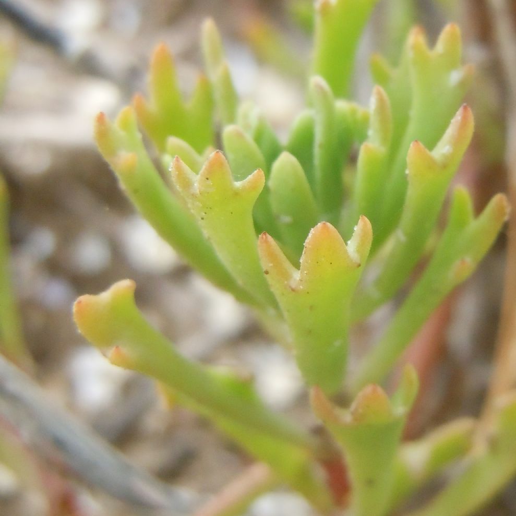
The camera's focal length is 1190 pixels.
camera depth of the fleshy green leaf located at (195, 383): 0.094 metres
